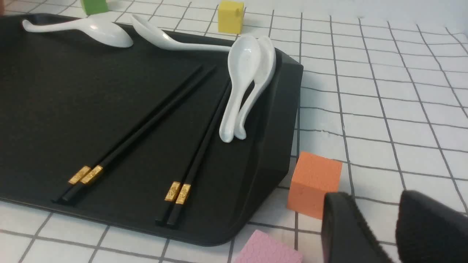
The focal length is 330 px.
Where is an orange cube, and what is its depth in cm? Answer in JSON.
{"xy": [314, 182], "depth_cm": 24.1}
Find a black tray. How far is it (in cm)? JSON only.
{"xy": [54, 91], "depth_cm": 36.2}
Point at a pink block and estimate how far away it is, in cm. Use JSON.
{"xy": [269, 250], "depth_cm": 20.6}
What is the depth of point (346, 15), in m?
0.546
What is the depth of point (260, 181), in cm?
25.5
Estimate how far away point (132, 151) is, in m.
0.302
